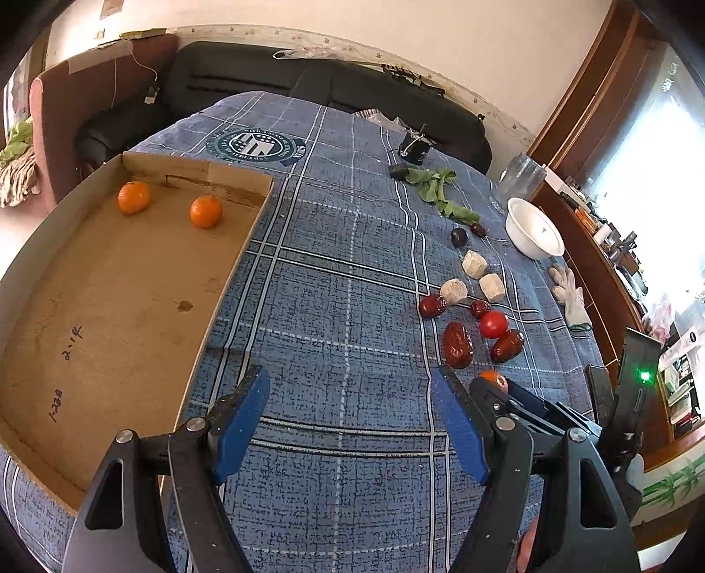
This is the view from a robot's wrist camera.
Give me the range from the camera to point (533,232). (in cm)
46.3 cm
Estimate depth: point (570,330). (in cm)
35.7 cm
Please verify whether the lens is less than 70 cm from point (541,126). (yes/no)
no
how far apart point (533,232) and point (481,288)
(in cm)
29.5 cm
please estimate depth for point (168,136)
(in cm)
28.1 cm
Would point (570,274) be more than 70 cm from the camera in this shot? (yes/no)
no
